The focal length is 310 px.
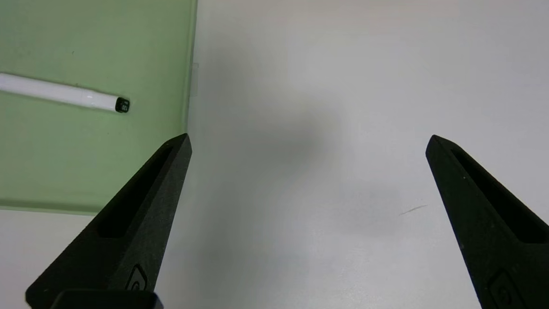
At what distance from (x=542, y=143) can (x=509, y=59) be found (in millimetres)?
78

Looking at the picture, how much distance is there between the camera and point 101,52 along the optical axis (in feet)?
0.94

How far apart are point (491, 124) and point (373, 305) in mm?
186

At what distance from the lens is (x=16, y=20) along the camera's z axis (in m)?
0.29

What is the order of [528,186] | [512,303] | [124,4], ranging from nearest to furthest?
[512,303] → [528,186] → [124,4]

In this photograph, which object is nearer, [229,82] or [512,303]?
[512,303]

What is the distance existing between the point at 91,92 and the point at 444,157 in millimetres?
282

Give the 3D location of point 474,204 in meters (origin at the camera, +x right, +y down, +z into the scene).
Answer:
(0.055, 0.014, 0.083)

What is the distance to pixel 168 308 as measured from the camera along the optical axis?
26.6 centimetres

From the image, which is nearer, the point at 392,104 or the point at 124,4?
the point at 392,104

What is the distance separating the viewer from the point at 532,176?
25.4cm

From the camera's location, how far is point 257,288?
26.2 cm

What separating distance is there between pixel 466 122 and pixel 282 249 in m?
0.19

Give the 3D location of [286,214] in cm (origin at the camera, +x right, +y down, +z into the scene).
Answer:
(1.1, 5.2, 26.5)

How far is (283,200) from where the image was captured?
26.7 cm

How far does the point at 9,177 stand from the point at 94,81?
0.12 meters

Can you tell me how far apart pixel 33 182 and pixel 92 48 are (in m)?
0.13

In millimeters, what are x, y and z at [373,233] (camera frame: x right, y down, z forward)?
(85, 68, 259)

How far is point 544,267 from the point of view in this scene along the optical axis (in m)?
0.06

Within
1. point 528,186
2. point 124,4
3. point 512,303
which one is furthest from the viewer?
point 124,4

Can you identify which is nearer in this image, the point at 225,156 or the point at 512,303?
the point at 512,303

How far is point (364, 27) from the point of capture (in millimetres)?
275

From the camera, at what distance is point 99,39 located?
0.29 m
